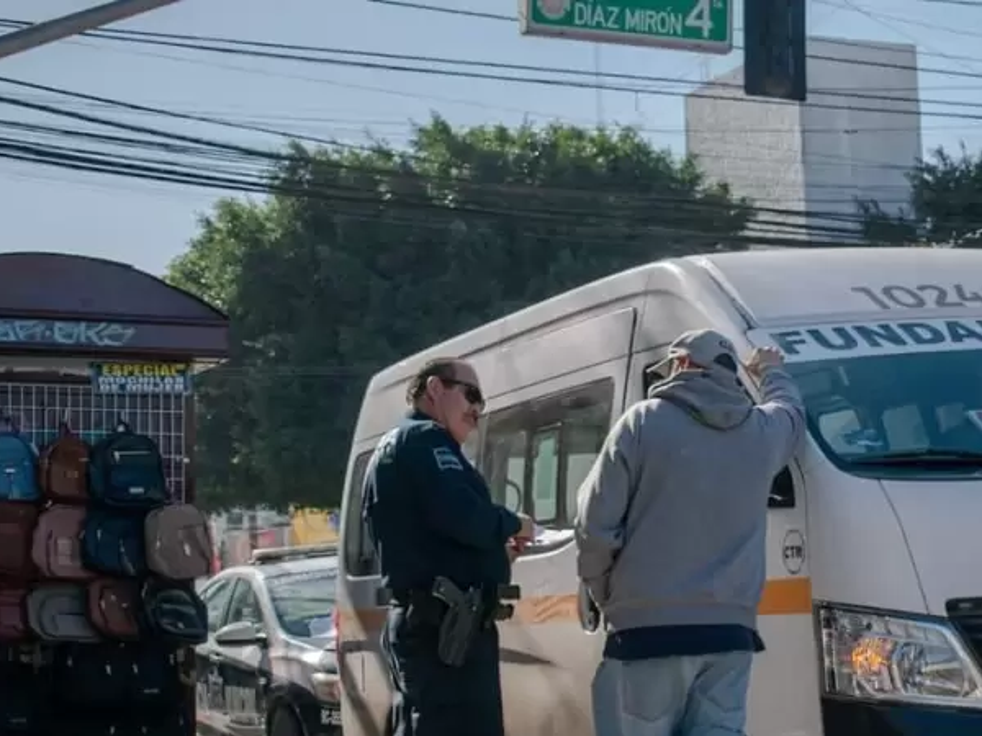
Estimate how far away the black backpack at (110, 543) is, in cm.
964.1
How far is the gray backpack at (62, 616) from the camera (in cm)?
967.2
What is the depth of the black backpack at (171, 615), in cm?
979.7
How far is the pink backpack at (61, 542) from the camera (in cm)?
956.2
